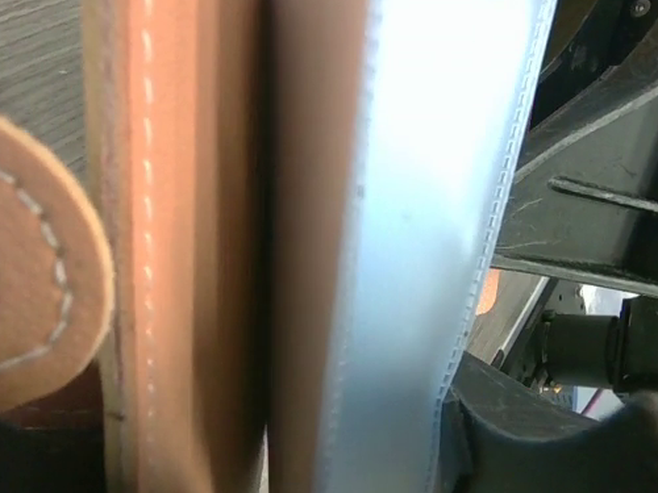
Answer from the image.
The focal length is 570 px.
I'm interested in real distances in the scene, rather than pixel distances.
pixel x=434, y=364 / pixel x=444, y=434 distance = 1 cm.
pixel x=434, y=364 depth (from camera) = 8 cm.
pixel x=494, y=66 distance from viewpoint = 6 cm.
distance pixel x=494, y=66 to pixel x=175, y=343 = 5 cm.
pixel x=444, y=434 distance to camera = 7 cm.
